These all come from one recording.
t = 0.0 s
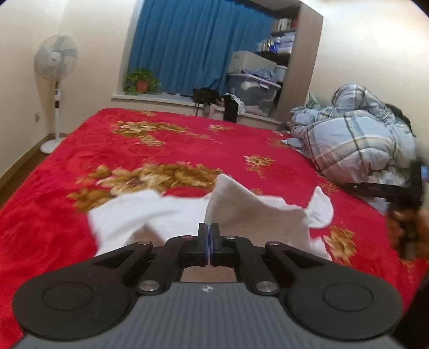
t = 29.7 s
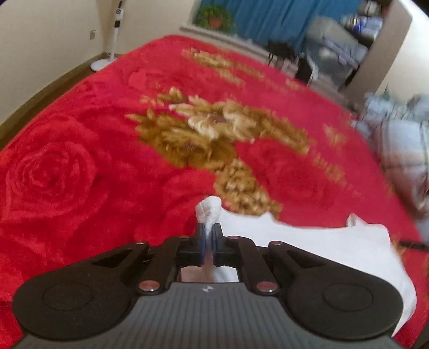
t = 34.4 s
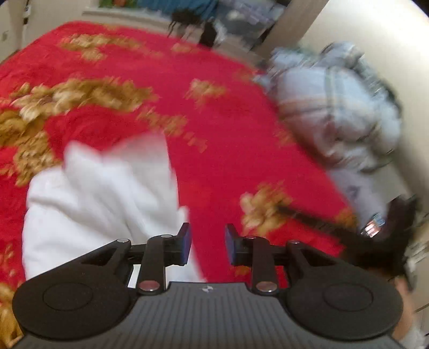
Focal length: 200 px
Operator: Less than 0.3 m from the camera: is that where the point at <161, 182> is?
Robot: No
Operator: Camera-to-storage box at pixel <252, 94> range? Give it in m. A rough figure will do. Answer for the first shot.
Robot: 2.2 m
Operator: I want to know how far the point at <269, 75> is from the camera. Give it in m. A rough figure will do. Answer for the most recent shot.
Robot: 1.3 m
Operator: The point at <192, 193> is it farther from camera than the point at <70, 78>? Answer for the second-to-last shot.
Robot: No
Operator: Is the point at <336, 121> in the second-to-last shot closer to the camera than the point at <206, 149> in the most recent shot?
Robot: No
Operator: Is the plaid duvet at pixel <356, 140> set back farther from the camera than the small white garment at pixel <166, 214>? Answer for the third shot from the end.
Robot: Yes
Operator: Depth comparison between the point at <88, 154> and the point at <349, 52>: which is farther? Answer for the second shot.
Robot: The point at <349, 52>
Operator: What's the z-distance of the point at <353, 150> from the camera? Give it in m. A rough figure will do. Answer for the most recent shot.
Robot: 0.8 m
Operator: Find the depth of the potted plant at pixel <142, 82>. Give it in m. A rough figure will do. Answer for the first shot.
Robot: 2.0 m
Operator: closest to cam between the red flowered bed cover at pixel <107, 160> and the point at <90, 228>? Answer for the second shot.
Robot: The point at <90, 228>
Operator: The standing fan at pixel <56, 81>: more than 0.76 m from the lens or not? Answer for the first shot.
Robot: Yes
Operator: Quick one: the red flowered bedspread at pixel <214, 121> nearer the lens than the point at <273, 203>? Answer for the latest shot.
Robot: No
